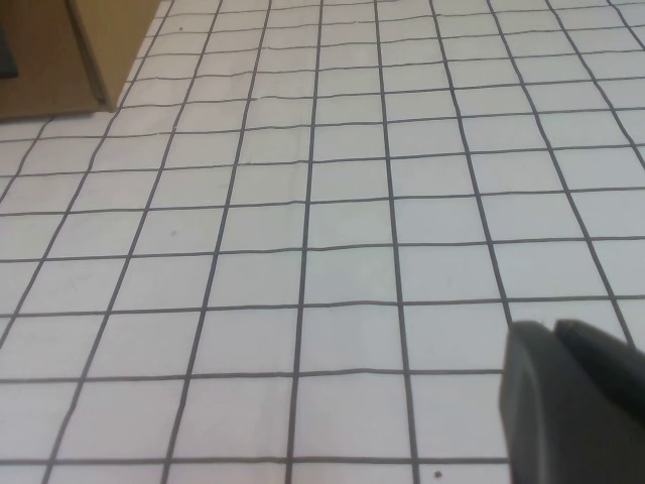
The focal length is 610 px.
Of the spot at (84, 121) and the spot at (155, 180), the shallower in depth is the spot at (155, 180).
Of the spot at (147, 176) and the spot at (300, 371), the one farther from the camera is the spot at (147, 176).
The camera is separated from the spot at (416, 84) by 439 millimetres.
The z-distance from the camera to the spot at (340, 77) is 456 millimetres.
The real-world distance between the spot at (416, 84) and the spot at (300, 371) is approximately 255 millimetres.
